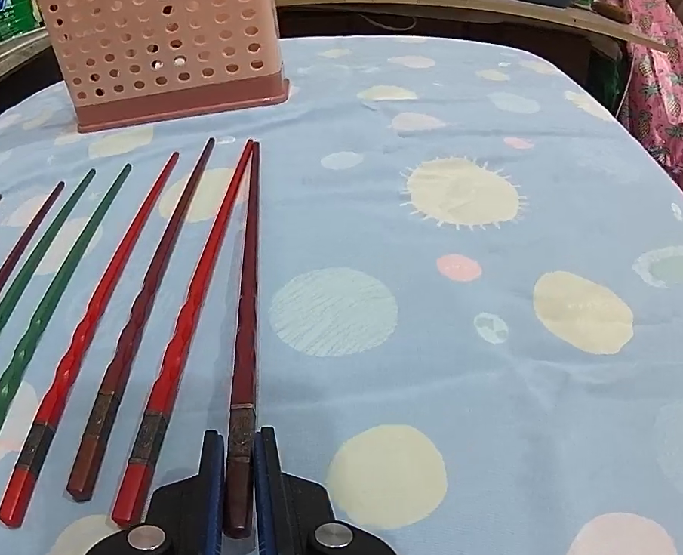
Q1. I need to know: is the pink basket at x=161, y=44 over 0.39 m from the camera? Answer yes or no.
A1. no

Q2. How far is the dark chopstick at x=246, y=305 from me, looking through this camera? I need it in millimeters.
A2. 178 mm

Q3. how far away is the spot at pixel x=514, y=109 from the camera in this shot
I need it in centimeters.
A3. 33.1 cm

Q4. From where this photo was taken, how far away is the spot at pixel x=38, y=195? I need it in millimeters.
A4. 266 mm

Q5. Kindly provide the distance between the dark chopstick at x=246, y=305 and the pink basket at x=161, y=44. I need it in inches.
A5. 9.8 in

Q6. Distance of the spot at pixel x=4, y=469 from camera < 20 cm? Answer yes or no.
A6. yes

